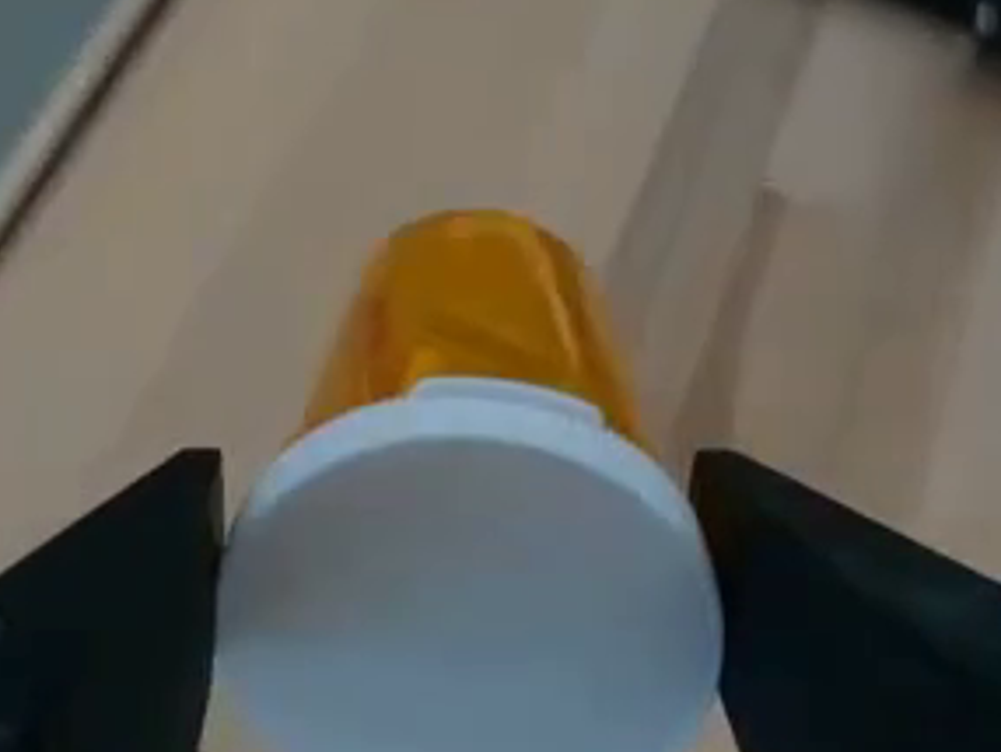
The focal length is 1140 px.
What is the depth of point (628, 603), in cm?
9.3
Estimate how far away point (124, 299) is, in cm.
39.6
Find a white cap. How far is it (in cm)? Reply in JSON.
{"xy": [474, 620], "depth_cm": 9.5}
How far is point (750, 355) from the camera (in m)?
0.44
